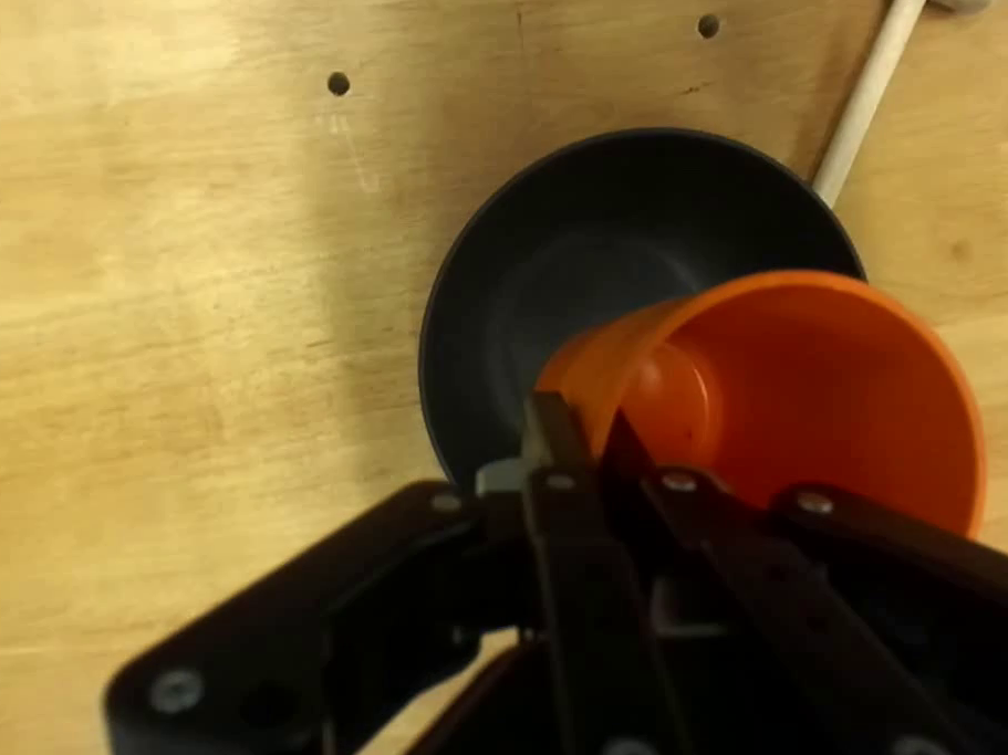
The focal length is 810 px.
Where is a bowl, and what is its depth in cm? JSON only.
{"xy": [604, 207], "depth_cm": 34.3}
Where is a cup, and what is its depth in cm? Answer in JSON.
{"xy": [837, 404], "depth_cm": 19.5}
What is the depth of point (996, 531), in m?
0.390
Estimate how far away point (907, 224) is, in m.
0.367
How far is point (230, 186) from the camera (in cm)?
36.3
